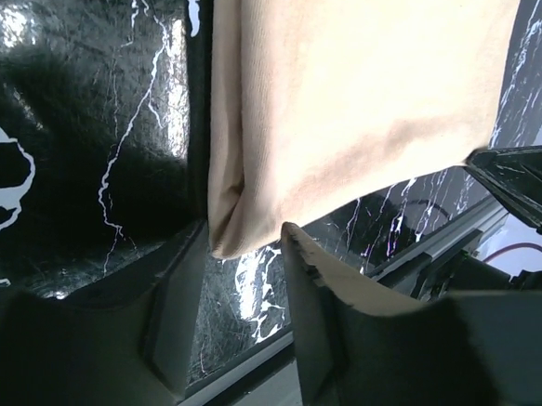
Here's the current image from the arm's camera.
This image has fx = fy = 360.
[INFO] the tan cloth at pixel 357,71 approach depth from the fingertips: 64 millimeters
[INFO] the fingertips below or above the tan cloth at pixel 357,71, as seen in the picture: Below
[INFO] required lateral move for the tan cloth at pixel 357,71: Right
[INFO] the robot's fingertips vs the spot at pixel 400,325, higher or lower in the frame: Higher
